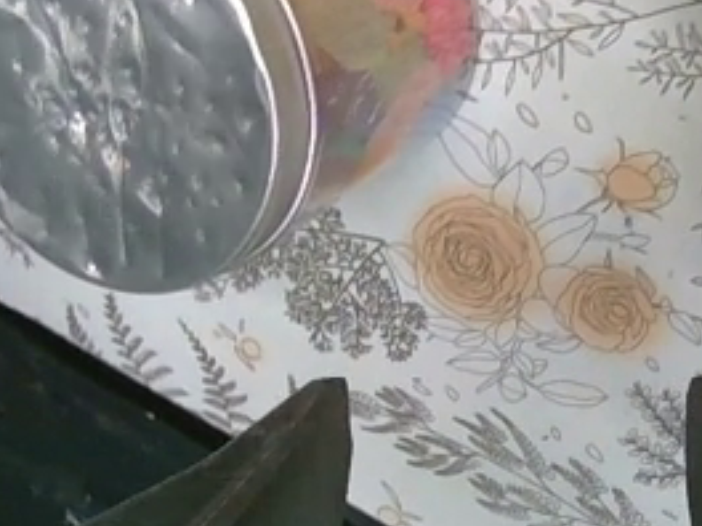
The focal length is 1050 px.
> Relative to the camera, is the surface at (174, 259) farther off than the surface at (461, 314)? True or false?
false
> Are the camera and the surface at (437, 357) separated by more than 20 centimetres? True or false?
true
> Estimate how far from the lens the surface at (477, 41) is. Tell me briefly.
Close to 27.8 centimetres.
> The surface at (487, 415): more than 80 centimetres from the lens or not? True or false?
false
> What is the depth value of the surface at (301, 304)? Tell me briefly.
Roughly 34.0 centimetres from the viewpoint.
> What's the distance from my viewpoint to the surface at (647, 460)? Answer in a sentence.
The camera is 30.1 centimetres from the surface at (647, 460).
